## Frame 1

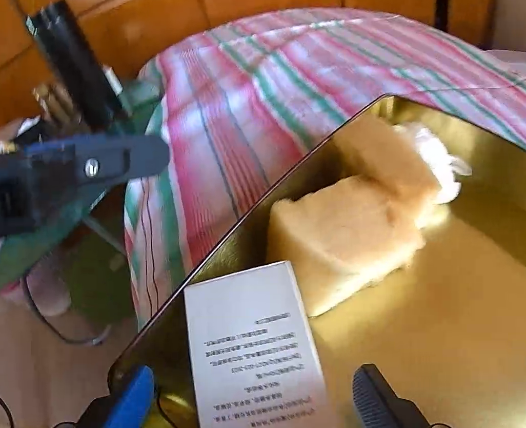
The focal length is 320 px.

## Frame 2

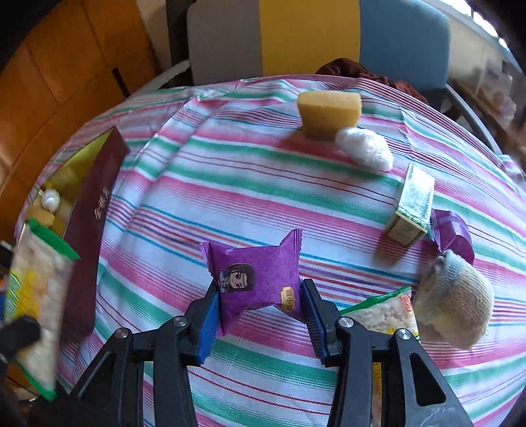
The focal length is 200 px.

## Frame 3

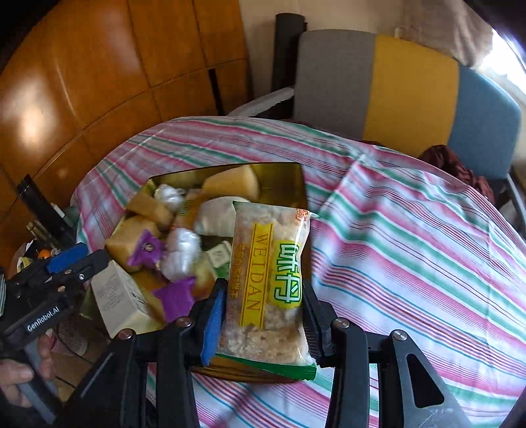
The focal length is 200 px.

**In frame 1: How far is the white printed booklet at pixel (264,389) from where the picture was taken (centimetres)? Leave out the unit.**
9.9

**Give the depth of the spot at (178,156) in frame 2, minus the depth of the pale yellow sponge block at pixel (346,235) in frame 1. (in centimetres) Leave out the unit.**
6.0

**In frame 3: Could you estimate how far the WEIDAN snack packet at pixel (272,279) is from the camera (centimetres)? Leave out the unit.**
10.2

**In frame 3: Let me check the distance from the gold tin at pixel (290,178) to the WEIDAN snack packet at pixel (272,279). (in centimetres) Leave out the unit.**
22.9

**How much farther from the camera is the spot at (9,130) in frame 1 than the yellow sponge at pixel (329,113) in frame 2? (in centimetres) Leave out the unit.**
28.7

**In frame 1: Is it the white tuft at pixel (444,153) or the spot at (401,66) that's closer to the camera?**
white tuft at pixel (444,153)

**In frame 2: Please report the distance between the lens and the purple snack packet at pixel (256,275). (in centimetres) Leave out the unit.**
9.8

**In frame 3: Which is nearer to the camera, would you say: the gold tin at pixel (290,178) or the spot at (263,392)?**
spot at (263,392)

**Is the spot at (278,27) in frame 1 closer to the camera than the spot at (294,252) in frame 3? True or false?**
False.

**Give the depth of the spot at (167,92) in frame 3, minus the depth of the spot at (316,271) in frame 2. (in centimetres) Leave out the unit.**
63.9

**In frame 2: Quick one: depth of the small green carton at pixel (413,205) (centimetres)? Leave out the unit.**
12.6

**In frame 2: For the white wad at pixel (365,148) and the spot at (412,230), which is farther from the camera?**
white wad at pixel (365,148)

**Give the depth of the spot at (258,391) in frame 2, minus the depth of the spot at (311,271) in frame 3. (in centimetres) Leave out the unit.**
-7.4

